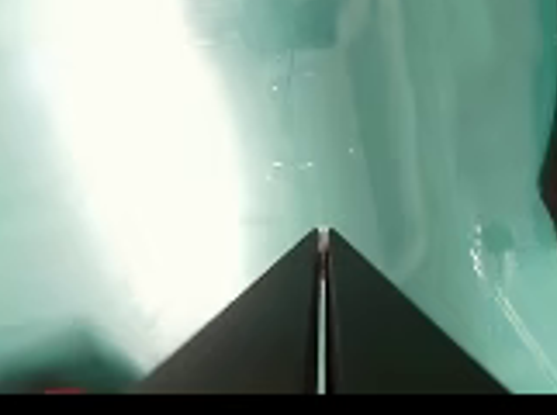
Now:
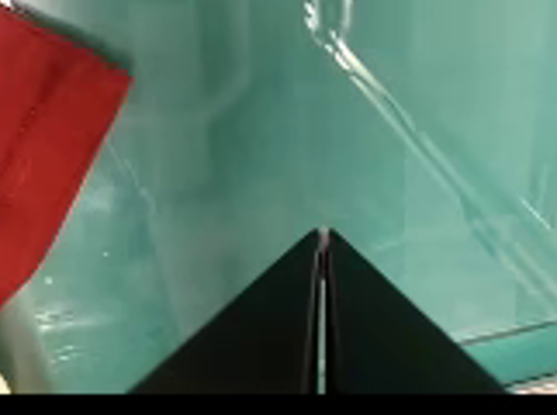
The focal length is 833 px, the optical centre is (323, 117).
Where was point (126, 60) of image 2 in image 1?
out of view
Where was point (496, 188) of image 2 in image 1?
out of view
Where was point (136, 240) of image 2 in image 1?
out of view
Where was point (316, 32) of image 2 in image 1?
out of view
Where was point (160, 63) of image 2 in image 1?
out of view
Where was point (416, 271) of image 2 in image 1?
out of view
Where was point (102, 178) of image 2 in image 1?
out of view
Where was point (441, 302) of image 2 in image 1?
out of view
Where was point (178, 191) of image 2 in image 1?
out of view
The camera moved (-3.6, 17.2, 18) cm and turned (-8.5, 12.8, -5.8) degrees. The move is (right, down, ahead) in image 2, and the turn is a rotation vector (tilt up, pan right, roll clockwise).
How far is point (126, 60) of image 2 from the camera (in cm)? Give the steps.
In image 1: out of view, so can't triangulate
Depth: about 27.1 cm
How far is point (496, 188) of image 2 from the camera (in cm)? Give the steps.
In image 1: out of view, so can't triangulate
Depth: about 33.1 cm
